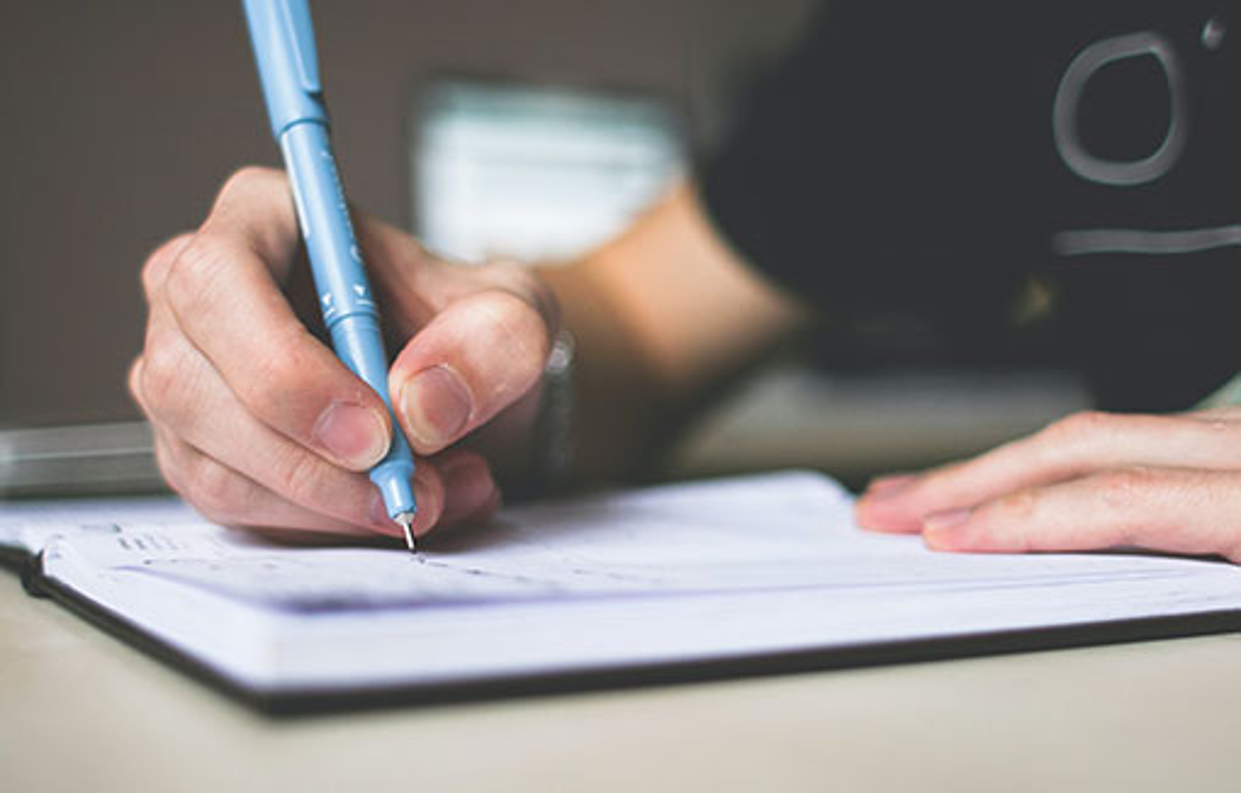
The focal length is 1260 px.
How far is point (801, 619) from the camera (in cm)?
19.4
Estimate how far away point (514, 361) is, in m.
0.257
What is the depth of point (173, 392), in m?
0.259
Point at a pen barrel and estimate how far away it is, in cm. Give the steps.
Location: (339, 268)
Edges: (300, 127), (407, 477)
Size in pixels = √((407 - 300)² + (477 - 127)²) = 366 px
Actual size ≈ 7.4 cm
Distance = focal length · actual size / size in pixels = 1260 · 7.4 / 366 = 25.5 cm
